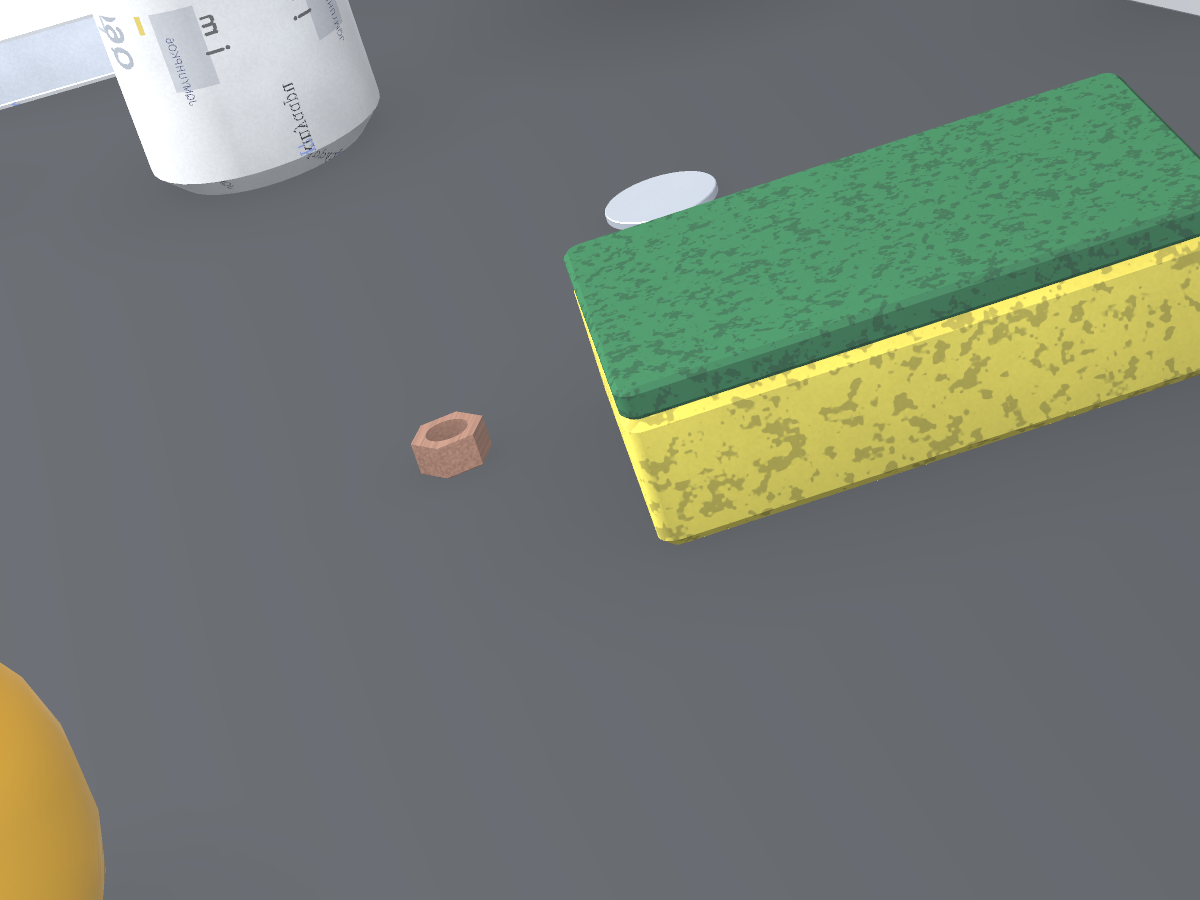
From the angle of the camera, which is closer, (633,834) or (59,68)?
(633,834)

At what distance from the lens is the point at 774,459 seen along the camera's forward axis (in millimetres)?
520

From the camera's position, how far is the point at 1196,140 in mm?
616

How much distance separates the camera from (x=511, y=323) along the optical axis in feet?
2.08

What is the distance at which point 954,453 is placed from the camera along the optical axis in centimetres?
52.6

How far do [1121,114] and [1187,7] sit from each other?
131 millimetres

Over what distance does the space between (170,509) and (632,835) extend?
18.0cm

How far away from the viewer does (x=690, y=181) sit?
0.67 metres

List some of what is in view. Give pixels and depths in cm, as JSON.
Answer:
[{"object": "coin", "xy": [660, 198], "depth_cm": 66.6}]

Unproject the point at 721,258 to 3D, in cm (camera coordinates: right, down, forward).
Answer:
(2.2, -3.5, 55.0)

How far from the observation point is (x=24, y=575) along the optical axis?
59.2 cm

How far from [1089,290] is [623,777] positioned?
12.2 cm

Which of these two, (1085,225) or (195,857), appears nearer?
(195,857)

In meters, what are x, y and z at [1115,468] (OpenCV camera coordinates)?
(0.086, 0.003, 0.506)

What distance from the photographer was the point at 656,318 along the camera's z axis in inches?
21.03

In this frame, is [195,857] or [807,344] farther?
[807,344]

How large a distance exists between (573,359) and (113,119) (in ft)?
0.90

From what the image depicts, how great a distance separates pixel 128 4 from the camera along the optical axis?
73.0 cm
